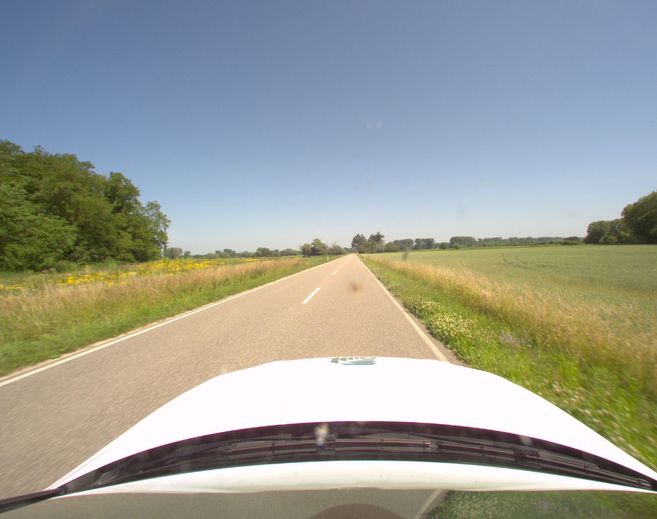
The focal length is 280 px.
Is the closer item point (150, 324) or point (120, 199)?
point (150, 324)

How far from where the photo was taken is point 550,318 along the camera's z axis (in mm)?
4412

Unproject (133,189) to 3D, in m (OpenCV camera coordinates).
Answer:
(-39.86, -14.38, 60.89)

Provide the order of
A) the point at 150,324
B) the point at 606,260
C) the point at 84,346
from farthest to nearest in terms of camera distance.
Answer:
1. the point at 606,260
2. the point at 150,324
3. the point at 84,346

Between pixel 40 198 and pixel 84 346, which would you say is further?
pixel 40 198

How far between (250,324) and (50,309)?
6.13m

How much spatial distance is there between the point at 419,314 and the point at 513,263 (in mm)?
27652

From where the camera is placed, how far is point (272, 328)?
6051mm

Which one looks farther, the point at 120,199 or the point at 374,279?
the point at 120,199

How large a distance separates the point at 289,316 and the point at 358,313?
1708 mm

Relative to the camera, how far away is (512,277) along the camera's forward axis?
1797cm

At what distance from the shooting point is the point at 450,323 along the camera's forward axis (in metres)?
5.09

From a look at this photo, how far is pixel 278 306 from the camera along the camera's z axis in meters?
8.30

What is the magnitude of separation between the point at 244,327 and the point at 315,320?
1526mm

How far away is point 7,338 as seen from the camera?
744 cm

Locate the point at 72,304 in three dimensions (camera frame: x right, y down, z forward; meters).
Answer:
(-7.24, 1.25, 8.65)

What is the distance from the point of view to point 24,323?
24.4 ft

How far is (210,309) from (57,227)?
43121 millimetres

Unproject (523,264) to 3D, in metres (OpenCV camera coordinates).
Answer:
(19.35, 0.53, 26.13)

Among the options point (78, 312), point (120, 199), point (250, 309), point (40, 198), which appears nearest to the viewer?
point (250, 309)

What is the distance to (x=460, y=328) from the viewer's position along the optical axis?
15.4 feet

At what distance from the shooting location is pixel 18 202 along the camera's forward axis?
37.6m

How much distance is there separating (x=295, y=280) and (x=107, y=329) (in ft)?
33.9
